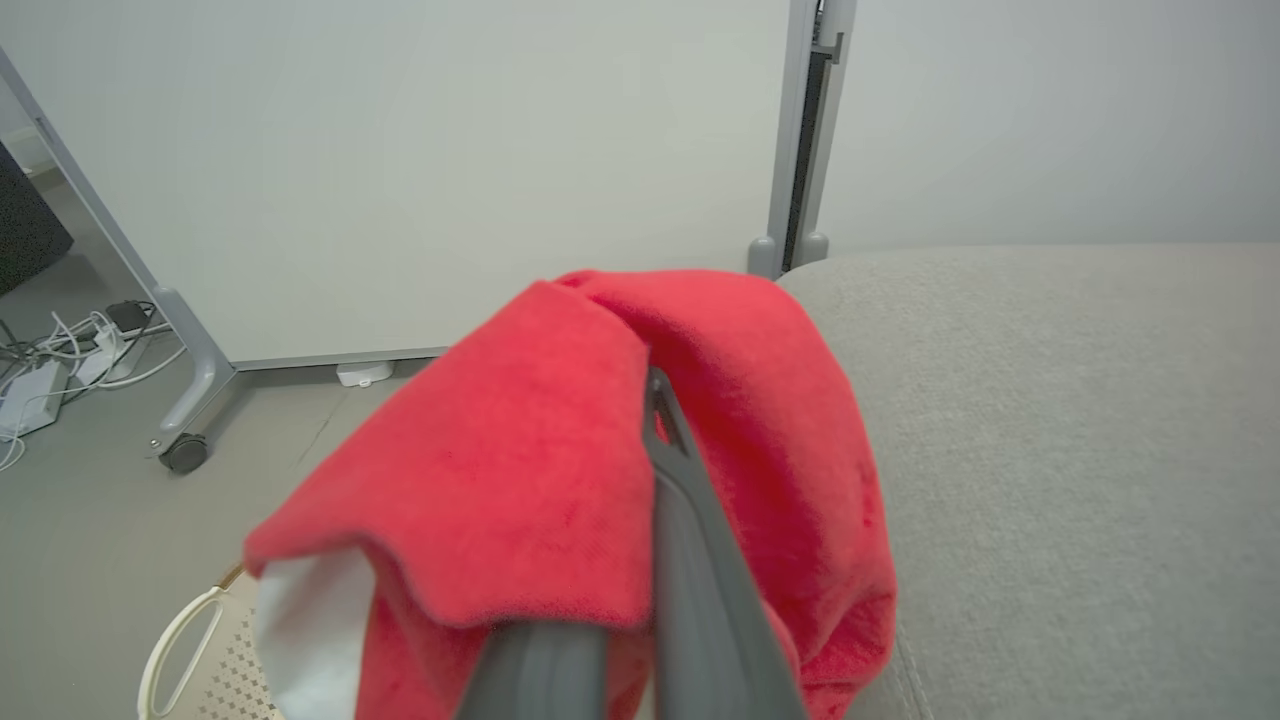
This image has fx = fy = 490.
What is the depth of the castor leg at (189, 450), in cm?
71.5
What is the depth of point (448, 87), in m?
0.590
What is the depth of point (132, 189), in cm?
65.1
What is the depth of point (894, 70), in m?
0.587
